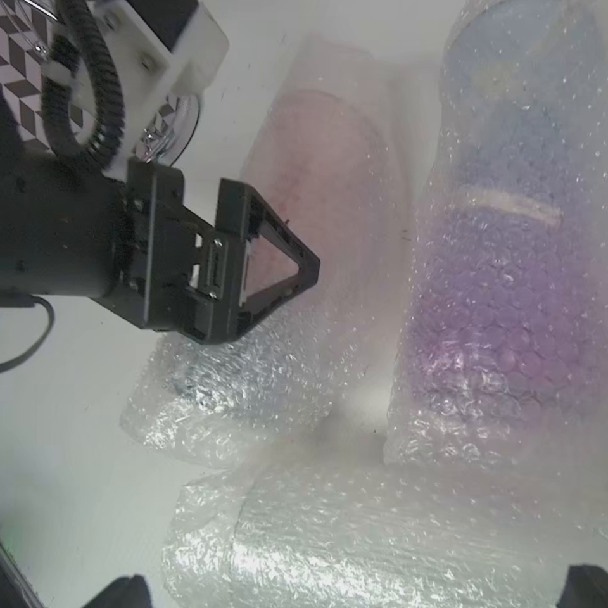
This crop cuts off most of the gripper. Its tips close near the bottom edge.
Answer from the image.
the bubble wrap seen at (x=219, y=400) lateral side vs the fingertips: left
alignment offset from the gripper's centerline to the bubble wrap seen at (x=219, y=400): 6.3 centimeters left and 6.2 centimeters down
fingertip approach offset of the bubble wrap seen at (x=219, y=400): 16.9 centimeters
